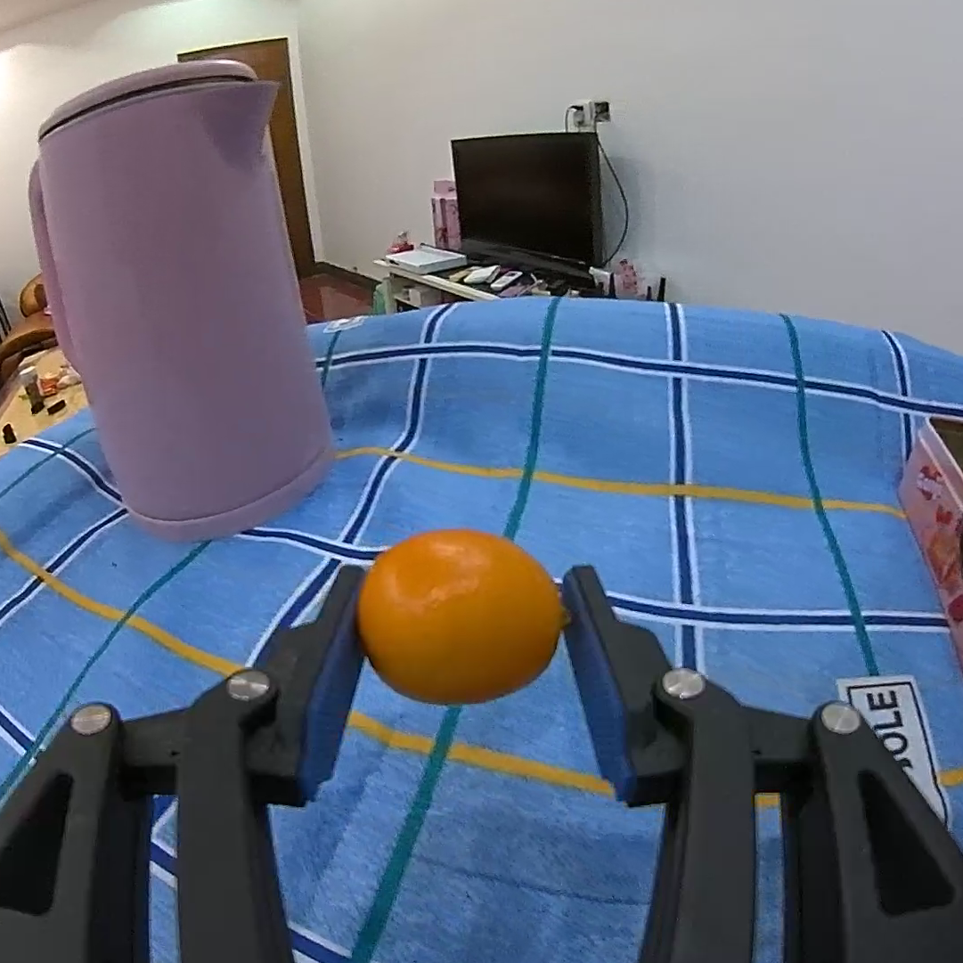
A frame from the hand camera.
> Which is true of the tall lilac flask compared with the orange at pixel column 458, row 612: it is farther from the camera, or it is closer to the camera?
Farther.
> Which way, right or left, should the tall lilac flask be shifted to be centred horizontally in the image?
Right.
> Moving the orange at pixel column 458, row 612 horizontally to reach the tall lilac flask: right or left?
Left.
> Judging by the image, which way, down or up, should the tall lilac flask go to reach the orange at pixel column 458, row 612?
Down.
